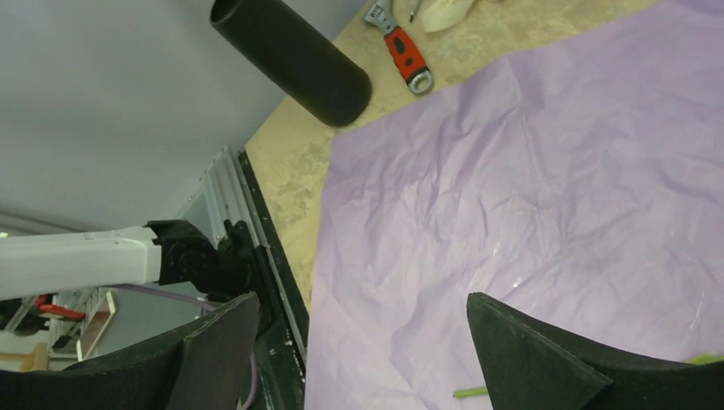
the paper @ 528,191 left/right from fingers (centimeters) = 15.8 to the right
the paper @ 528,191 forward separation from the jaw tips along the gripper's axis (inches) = 7.4
